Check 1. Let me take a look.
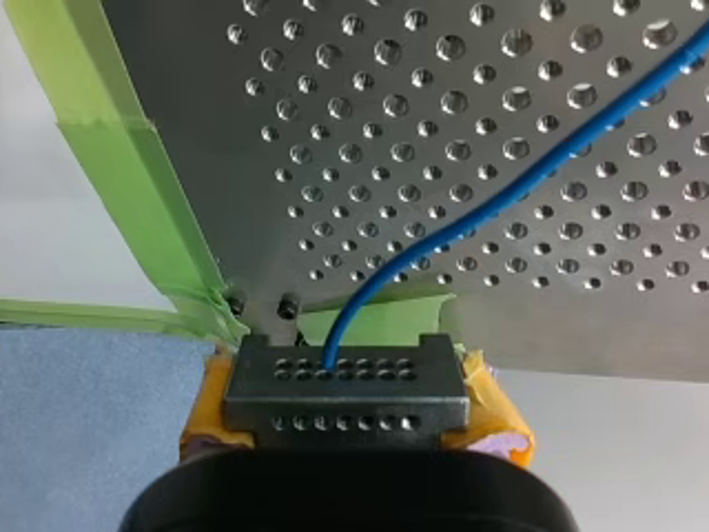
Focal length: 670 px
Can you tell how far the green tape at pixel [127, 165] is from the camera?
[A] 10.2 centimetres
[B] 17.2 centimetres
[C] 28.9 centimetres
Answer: C
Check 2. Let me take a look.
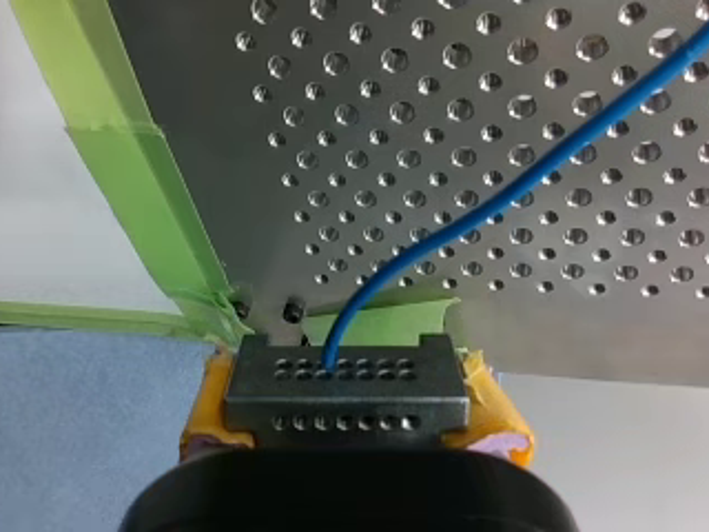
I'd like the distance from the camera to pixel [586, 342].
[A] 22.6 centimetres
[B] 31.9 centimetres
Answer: B
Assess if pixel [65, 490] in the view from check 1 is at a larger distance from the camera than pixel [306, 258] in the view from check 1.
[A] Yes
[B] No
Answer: A
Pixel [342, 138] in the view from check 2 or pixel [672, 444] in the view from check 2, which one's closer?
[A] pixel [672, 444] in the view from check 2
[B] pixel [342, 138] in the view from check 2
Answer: B
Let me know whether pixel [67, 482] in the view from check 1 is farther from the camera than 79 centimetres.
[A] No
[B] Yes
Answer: A
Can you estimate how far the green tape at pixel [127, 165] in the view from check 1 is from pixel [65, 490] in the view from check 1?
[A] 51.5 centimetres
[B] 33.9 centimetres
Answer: B
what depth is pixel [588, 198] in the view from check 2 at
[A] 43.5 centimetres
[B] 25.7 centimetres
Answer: B
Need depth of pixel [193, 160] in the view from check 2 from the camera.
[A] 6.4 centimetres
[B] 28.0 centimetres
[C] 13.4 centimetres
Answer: B
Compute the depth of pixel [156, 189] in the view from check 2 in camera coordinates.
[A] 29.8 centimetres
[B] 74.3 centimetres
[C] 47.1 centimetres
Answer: A
